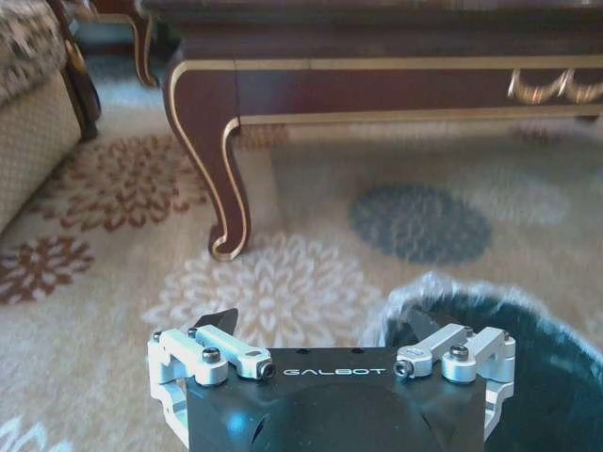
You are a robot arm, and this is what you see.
sensor-to-point 399,107 distance: 68.5 cm
sensor-to-point 143,137 distance: 136.0 cm
sensor-to-point 497,189 distance: 112.0 cm
sensor-to-point 424,200 distance: 106.1 cm
sensor-to-point 207,200 distance: 103.3 cm
sensor-to-point 124,119 distance: 151.0 cm
point 290,214 camera depth: 98.7 cm
est. distance point 207,200 to point 399,107: 58.0 cm
